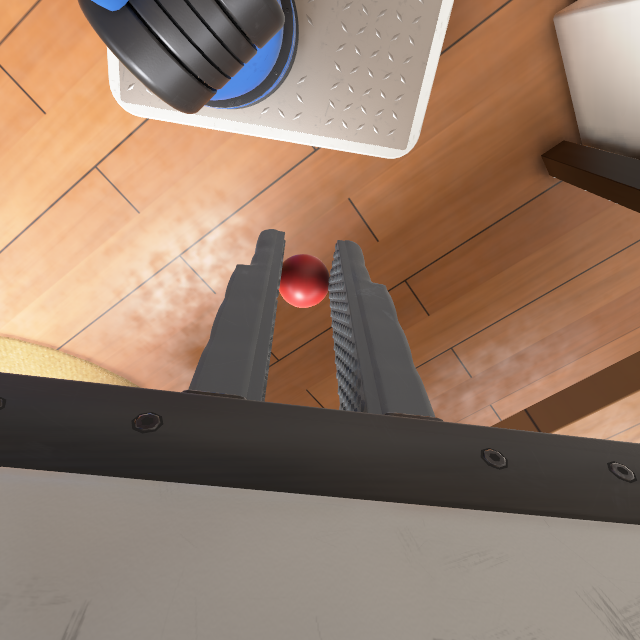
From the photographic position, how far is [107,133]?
1.016 meters

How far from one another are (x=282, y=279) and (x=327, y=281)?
0.021 m

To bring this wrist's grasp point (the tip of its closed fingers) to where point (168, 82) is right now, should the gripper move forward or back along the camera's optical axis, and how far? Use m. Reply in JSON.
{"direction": "forward", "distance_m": 0.193}

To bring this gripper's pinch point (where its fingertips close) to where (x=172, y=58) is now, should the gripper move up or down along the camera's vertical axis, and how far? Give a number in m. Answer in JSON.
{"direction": "up", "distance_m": 0.200}

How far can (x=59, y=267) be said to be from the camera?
1.170 meters

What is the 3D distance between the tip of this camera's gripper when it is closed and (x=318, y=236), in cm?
96.7

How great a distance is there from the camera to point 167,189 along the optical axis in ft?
3.550

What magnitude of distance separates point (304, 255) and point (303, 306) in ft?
0.079

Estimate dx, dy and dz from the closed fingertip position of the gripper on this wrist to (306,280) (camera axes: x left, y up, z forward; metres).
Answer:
(0.000, -0.010, -0.005)

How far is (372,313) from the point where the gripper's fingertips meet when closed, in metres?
0.074

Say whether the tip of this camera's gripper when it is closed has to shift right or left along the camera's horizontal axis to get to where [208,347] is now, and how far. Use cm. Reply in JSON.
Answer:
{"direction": "left", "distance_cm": 2.2}

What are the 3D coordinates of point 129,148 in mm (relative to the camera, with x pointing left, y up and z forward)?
(445, 401, 1033)

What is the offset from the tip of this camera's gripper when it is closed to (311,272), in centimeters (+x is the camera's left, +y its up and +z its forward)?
(-0.2, -0.6, -0.4)

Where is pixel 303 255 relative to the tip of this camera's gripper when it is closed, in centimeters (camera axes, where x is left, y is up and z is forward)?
(0.2, 0.2, 0.2)

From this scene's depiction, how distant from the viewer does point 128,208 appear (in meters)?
1.101

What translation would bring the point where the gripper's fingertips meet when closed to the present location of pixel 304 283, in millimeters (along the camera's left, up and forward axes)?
(1, -12, -5)

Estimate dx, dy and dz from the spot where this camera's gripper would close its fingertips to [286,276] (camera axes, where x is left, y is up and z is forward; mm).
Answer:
(10, -8, -2)

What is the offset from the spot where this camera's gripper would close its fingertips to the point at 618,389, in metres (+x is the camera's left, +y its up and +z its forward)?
(-0.345, -0.107, 0.296)

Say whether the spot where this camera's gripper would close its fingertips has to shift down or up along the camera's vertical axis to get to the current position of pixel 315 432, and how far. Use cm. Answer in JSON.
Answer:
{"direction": "down", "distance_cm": 4.7}

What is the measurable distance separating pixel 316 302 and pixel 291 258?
0.078 feet
